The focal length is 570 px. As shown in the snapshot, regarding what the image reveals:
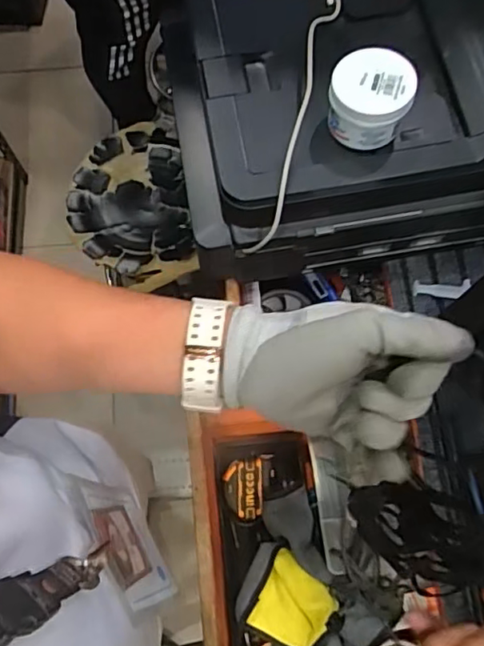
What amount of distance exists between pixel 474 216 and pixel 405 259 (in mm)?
104

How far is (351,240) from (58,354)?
386 millimetres

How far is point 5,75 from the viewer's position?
70.43 inches

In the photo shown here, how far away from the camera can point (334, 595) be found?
0.716 m

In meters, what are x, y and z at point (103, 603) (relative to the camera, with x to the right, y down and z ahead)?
(-0.084, 0.169, 0.344)

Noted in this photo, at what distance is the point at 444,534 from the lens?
556mm

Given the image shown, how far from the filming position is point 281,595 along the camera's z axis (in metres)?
0.727

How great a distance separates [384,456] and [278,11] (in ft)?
1.721

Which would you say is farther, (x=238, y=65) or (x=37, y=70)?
(x=37, y=70)

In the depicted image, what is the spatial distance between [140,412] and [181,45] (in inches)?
38.63

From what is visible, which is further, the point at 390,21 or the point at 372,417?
the point at 390,21

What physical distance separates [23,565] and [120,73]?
3.984 ft

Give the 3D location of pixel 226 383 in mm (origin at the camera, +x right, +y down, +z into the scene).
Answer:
(-11, 39, 369)

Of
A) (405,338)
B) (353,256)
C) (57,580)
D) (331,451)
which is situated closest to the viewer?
(57,580)

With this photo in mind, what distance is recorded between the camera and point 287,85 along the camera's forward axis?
1.974ft

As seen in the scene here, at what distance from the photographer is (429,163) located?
570 mm

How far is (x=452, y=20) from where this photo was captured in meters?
0.643

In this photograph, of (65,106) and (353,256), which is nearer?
(353,256)

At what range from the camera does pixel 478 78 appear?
60.8 centimetres

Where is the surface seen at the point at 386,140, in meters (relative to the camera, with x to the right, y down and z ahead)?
(0.146, -0.186, 0.577)

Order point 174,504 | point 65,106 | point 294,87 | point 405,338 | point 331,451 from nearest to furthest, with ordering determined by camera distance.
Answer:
point 405,338
point 294,87
point 331,451
point 174,504
point 65,106

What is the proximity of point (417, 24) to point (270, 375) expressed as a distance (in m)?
0.510

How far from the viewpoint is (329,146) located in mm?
588
